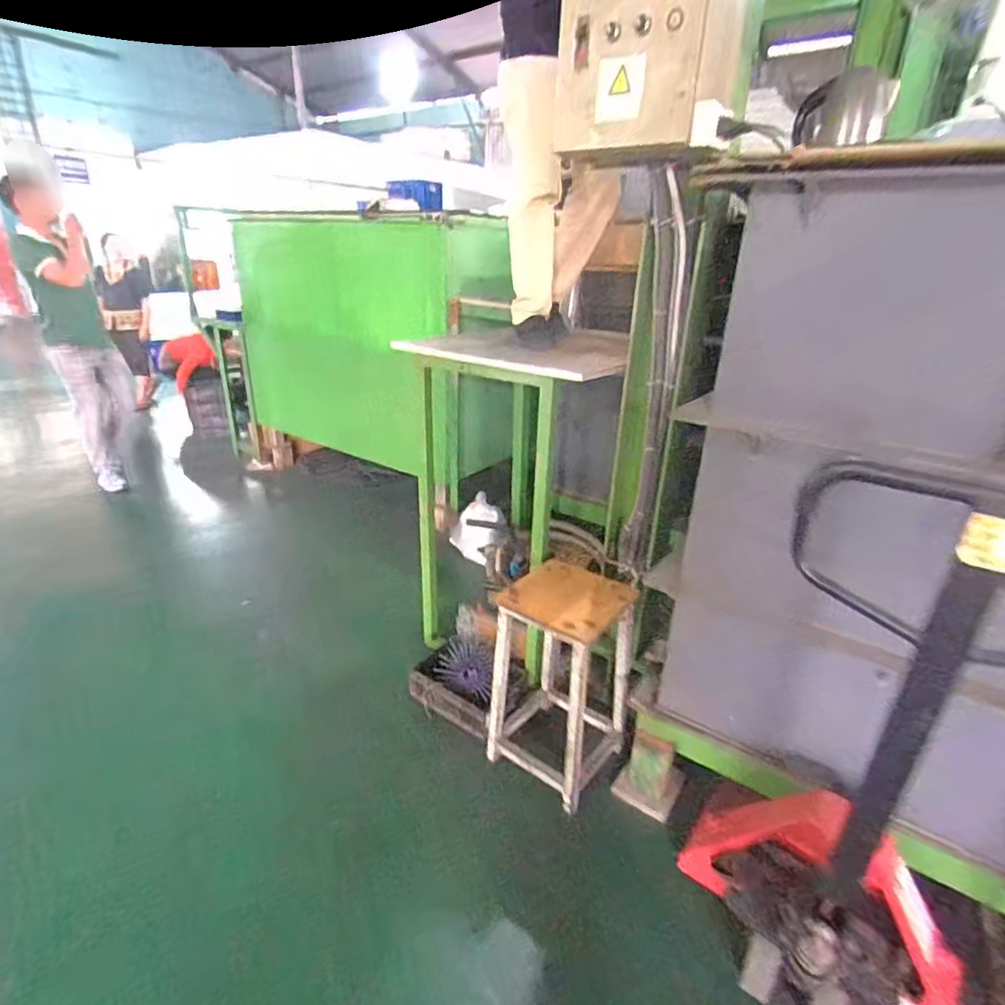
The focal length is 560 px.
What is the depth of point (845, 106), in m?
1.162
